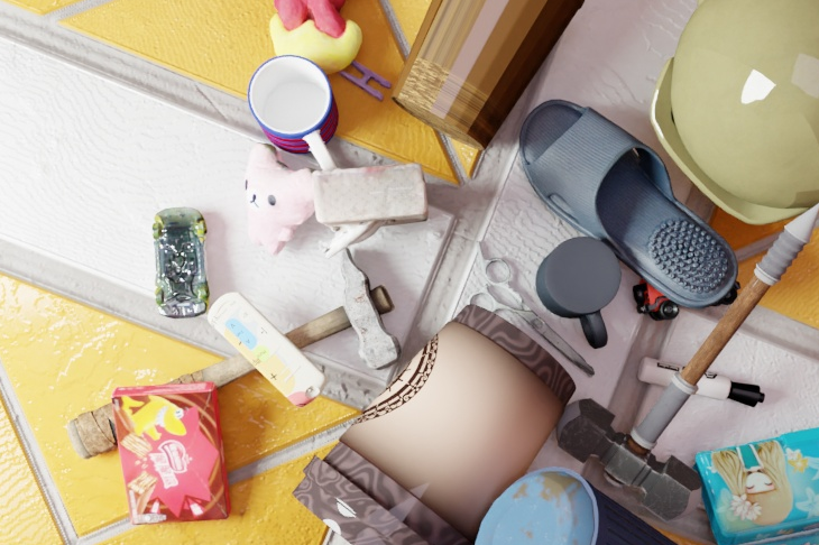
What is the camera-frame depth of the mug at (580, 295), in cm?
97.7
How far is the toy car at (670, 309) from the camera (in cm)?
100.1
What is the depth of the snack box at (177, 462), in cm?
93.6
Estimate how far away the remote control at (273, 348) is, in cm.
93.4
